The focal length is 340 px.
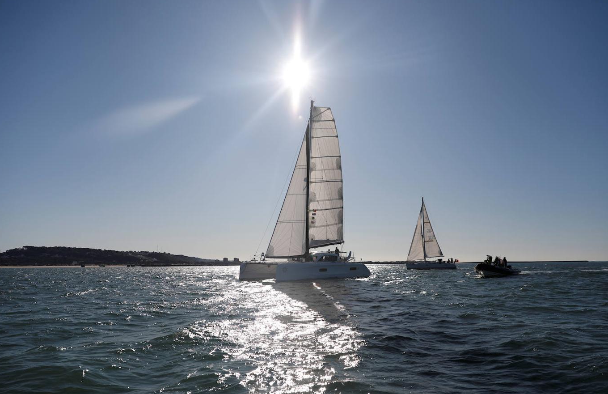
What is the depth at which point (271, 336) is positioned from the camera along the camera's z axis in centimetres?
1080

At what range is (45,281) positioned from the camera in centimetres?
4454

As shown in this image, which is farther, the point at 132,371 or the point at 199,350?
the point at 199,350

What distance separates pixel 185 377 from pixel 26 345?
6.30 meters

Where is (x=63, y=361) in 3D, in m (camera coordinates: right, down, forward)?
(-5.76, 3.93, 8.17)

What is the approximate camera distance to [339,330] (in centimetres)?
1170

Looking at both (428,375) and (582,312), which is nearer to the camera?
(428,375)

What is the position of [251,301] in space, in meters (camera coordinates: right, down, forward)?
(-3.12, 6.16, 20.15)

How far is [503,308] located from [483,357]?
924cm

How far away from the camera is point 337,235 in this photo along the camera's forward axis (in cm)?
3751

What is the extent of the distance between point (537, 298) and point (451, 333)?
12574 millimetres

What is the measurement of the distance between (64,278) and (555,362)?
63794 millimetres

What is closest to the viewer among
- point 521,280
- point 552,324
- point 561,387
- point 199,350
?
point 561,387

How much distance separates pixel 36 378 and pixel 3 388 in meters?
0.59

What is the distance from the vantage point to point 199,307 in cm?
1828

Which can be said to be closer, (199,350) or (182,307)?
(199,350)

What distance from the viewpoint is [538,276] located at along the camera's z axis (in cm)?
4495

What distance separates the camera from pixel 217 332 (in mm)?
11553

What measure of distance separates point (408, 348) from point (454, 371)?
6.86ft

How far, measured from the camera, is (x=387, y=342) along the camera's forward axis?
995 cm

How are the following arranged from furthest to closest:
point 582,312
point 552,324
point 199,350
point 582,312 > point 552,324 > point 199,350

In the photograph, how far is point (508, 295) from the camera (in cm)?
2137

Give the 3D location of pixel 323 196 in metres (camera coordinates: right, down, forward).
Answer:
(2.08, -0.09, 37.24)
